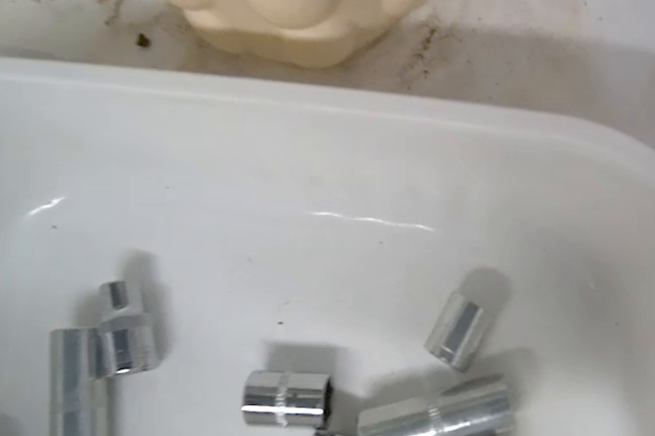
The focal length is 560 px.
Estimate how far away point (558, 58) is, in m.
0.179
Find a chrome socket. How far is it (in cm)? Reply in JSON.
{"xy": [285, 397], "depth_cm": 17.6}
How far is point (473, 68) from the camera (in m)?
0.182
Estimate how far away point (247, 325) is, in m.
0.191
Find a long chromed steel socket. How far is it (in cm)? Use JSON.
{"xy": [425, 424], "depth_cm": 17.0}
